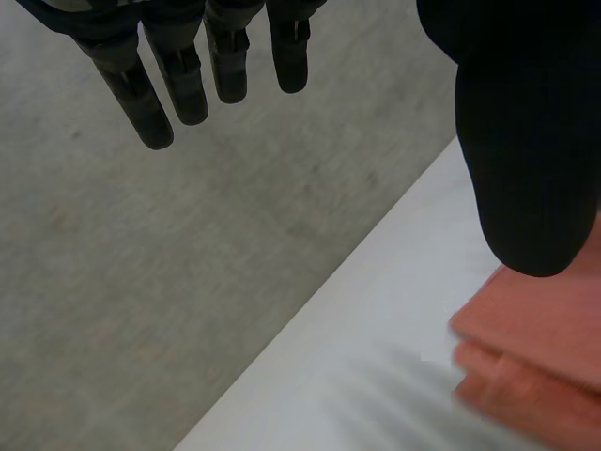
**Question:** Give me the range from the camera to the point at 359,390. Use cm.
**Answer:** 36.1

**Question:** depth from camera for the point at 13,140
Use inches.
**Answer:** 22.9

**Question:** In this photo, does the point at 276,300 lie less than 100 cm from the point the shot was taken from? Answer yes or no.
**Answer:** yes

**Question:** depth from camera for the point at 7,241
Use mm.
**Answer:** 572

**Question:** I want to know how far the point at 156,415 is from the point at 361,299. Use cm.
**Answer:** 40.8

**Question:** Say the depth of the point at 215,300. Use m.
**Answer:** 0.657

